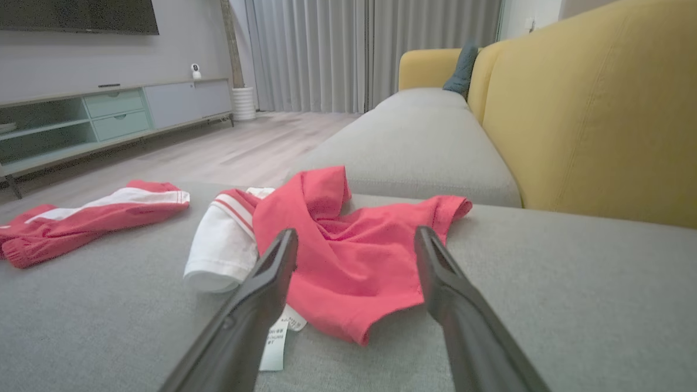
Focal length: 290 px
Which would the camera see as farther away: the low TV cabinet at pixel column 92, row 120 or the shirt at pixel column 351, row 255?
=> low TV cabinet
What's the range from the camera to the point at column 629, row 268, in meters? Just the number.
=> 0.272
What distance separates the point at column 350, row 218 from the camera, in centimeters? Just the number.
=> 32.2
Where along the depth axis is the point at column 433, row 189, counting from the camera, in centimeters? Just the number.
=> 60.8
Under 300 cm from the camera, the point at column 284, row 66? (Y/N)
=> N
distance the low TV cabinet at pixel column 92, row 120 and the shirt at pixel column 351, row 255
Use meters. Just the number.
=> 2.381
